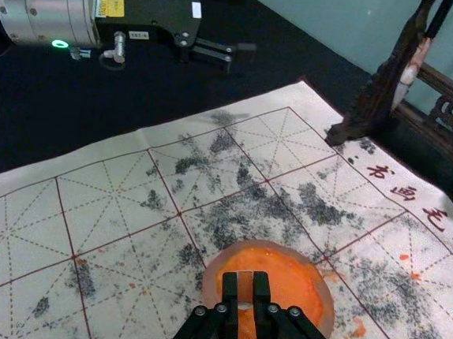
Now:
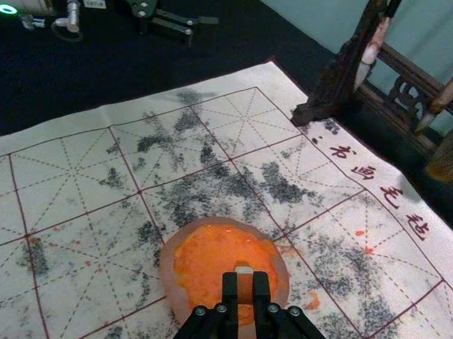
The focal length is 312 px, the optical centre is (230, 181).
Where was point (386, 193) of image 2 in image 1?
[429, 215]
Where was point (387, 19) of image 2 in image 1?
[428, 39]
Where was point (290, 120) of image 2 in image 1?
[325, 139]
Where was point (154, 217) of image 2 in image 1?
[194, 240]
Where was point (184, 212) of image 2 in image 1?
[223, 234]
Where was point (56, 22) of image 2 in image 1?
[104, 54]
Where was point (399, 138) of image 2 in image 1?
[439, 156]
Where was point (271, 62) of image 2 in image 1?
[302, 82]
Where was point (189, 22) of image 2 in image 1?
[228, 49]
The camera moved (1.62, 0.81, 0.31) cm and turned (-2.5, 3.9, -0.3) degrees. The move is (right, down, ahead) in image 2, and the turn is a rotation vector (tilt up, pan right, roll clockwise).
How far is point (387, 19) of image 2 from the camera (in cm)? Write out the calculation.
In image 1: (428, 39)
Lens distortion: small
With the camera's turn undone = (428, 39) rotated by (2.5, -3.9, 0.3) degrees = (404, 29)
Shift in x = 404 − 387 = 17 px
Pixels from centre = 404 − 230 = 174 px
Depth = (focal length × move right − pixels from centre × move ahead) / shift = (312 × 1.62 − 174 × 0.31) / 17 = (505.44 − 53.94) / 17 = 451.5 / 17 = 26.6 cm
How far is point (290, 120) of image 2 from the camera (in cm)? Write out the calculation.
In image 1: (325, 139)
Lens distortion: small
With the camera's turn undone = (325, 139) rotated by (2.5, -3.9, 0.3) degrees = (303, 126)
Shift in x = 303 − 290 = 13 px
Pixels from centre = 303 − 230 = 73 px
Depth = (focal length × move right − pixels from centre × move ahead) / shift = (312 × 1.62 − 73 × 0.31) / 13 = (505.44 − 22.63) / 13 = 482.81 / 13 = 37.1 cm
